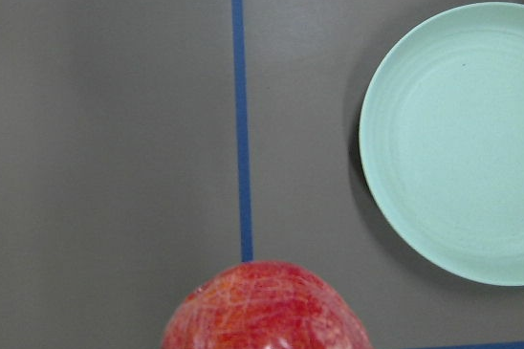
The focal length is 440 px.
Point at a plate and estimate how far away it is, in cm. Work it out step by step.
Pixel: (448, 119)
Opposite edges: (448, 10), (448, 270)
Apparent size = 270 - 10 = 260 px
True size ≈ 21.6 cm
Distance from the camera = focal length * true size / apparent size = 440 * 21.6 / 260 = 36.6 cm
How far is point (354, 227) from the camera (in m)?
0.379
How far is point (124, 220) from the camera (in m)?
0.385
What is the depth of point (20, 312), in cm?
37.7
